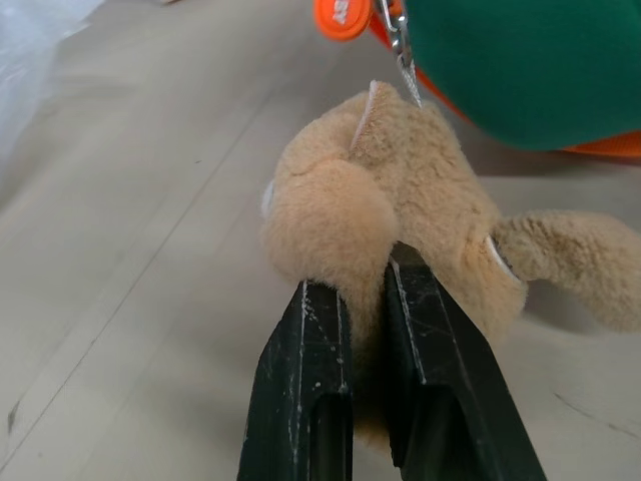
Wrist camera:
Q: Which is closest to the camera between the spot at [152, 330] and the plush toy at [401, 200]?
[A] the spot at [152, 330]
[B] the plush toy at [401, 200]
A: B
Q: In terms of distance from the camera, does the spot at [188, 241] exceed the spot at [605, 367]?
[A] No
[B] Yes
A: B
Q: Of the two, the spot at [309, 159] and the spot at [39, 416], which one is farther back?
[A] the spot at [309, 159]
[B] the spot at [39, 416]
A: B
